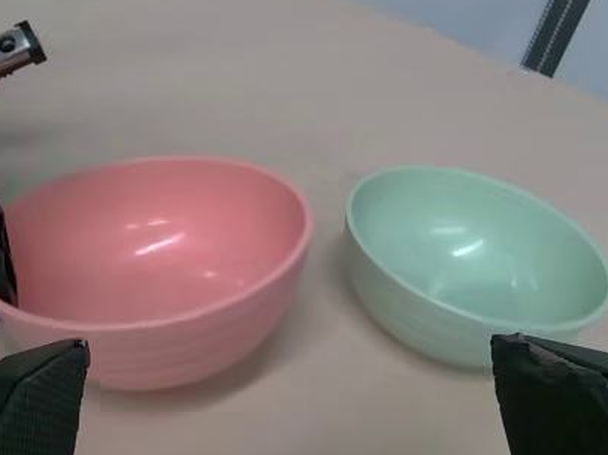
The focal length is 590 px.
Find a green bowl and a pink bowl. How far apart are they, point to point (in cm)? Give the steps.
Green bowl: pixel (460, 258), depth ≈ 31.9 cm
Pink bowl: pixel (165, 261), depth ≈ 29.4 cm
Gap across the image ≈ 15.7 cm
Depth gap = 31.9 - 29.4 = 2.5 cm
Total distance = √(gap across the image² + depth gap²) = √(15.7² + 2.5²) = 15.9 cm
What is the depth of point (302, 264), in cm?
24.1
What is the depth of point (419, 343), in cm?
26.9
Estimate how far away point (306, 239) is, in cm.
24.0
